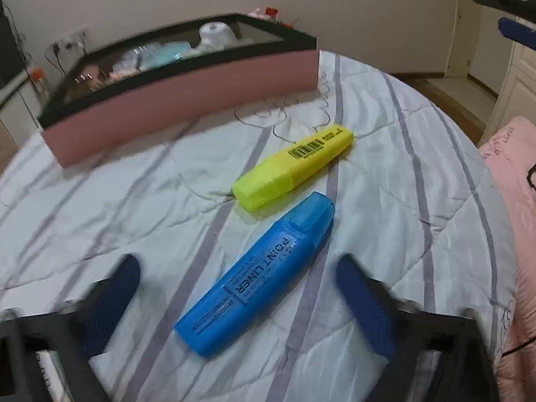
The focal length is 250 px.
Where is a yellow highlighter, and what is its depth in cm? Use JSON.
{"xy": [283, 171], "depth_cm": 14.3}
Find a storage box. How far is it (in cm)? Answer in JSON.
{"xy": [90, 115], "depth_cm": 17.8}
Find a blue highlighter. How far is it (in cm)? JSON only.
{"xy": [289, 244], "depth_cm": 11.0}
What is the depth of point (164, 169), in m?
0.173
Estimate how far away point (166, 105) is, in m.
0.201
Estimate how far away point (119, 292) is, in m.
0.088
